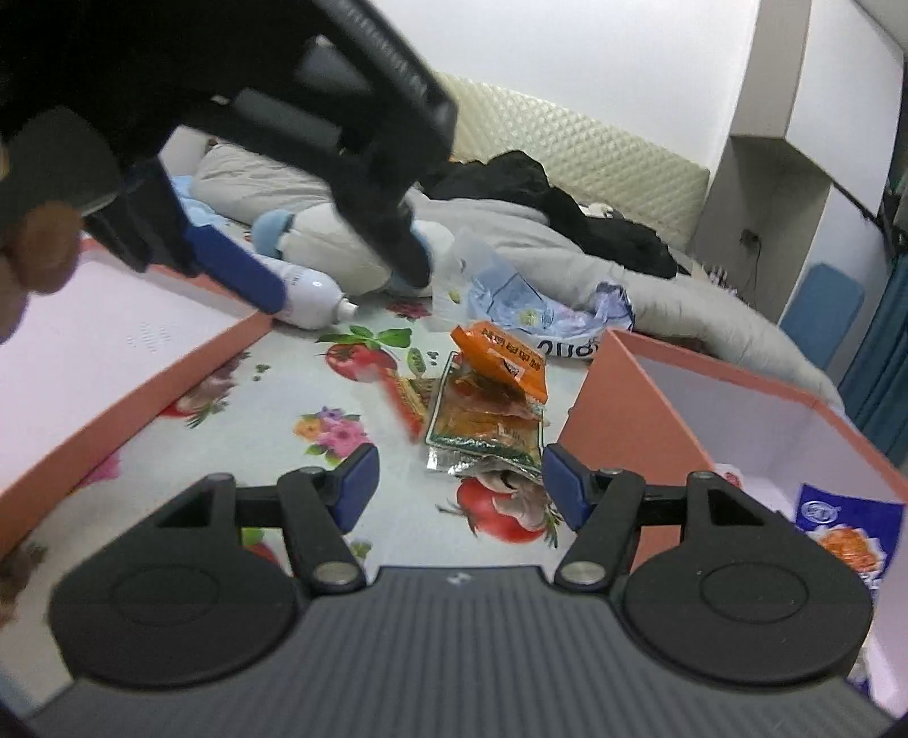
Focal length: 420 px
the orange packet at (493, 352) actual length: 3.7 inches
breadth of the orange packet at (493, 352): 1.6 inches
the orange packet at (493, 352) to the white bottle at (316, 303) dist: 6.9 inches
